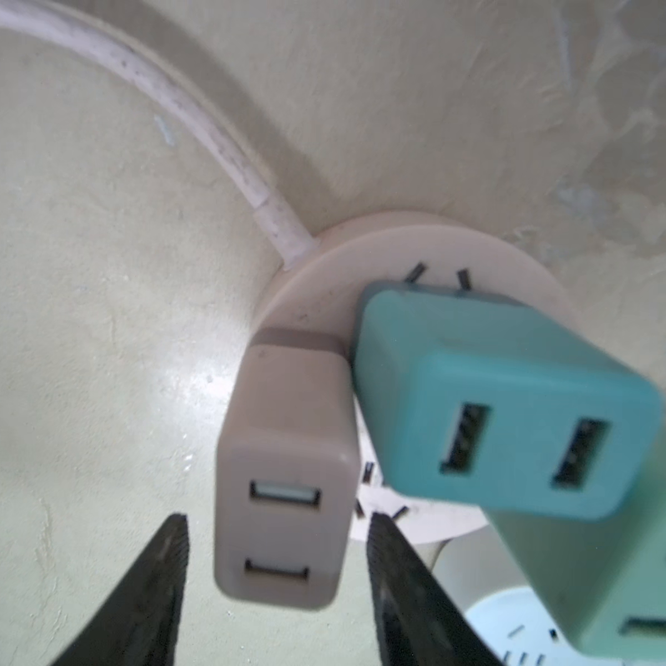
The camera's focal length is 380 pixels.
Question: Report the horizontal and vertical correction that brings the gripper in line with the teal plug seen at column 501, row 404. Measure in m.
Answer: Move 0.035 m right and 0.052 m up to align with the teal plug seen at column 501, row 404.

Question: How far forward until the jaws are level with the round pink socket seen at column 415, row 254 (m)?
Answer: 0.030 m more.

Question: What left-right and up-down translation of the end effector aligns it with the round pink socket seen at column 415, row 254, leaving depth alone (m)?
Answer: Go 0.036 m right and 0.061 m up.

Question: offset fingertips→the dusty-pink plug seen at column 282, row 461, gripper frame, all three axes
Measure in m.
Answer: 0.002 m right, 0.039 m up and 0.014 m back, relative to the hand.

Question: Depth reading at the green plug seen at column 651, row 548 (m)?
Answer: Maybe 0.062 m.

